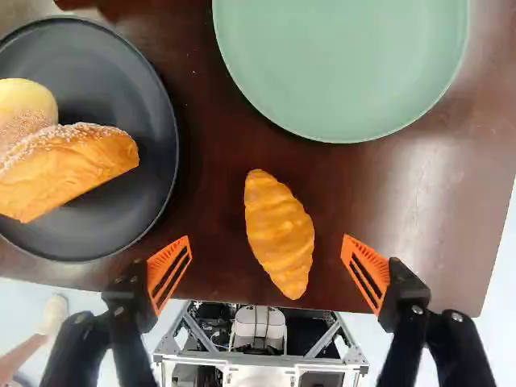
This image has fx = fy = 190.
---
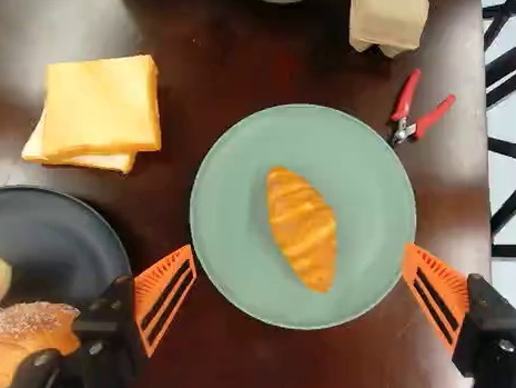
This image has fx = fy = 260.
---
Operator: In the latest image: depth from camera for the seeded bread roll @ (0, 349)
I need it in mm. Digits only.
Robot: 235
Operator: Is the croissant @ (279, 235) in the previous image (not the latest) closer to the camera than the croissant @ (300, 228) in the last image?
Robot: Yes.
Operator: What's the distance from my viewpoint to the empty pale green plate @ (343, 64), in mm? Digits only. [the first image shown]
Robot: 200
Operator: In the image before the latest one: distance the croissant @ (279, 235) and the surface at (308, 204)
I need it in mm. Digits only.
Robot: 64
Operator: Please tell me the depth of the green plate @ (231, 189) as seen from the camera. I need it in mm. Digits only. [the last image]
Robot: 317
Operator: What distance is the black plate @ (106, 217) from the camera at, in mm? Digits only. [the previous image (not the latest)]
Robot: 218
